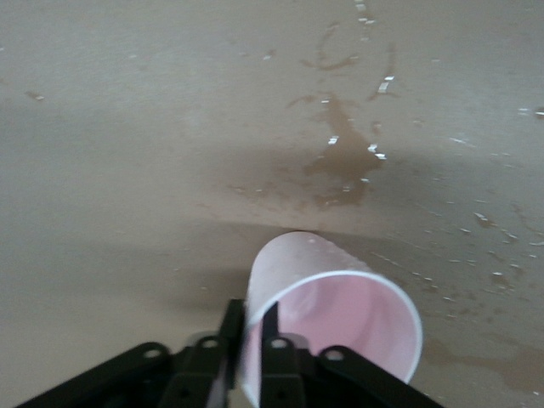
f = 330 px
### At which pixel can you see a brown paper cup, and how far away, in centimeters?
can't see any brown paper cup

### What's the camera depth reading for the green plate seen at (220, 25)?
green plate not visible

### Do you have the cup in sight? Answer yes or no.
yes

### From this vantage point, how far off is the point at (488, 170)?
approx. 20.5 centimeters

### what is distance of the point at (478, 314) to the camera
approx. 22.9 centimeters

